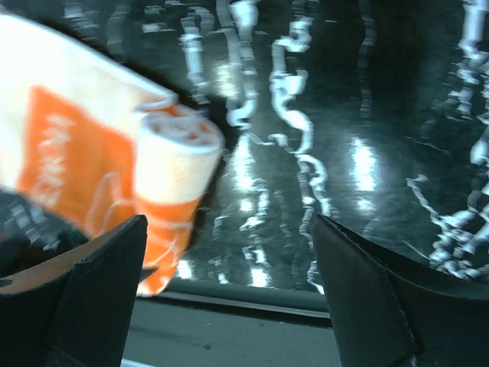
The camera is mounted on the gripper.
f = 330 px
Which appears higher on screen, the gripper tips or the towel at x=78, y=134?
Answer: the towel at x=78, y=134
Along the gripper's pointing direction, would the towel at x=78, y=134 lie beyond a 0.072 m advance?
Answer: yep
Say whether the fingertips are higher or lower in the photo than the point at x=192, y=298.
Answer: higher
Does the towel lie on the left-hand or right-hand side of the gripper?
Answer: left
